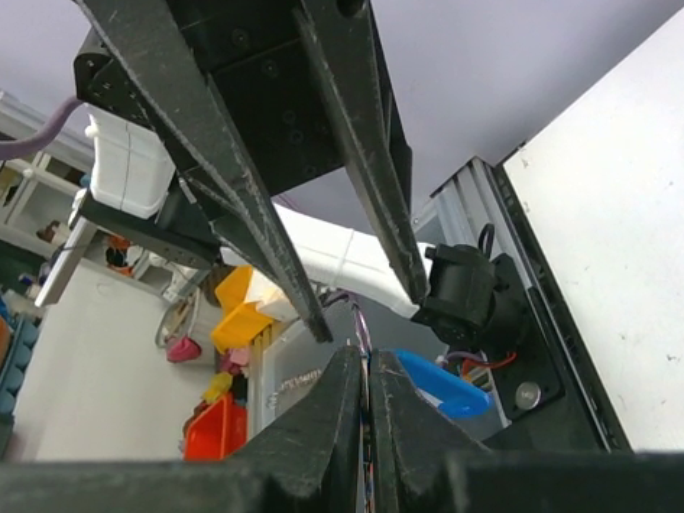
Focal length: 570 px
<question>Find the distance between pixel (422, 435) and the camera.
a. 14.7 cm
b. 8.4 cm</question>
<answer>b.</answer>
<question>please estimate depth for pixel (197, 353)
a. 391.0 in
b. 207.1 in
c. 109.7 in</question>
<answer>c.</answer>
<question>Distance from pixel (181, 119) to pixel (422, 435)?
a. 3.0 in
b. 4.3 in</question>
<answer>b.</answer>
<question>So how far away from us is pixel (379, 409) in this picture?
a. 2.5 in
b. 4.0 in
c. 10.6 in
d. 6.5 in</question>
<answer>b.</answer>
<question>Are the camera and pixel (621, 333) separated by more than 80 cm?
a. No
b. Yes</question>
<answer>a.</answer>
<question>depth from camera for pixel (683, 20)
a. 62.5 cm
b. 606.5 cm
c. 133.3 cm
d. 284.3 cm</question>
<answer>a.</answer>
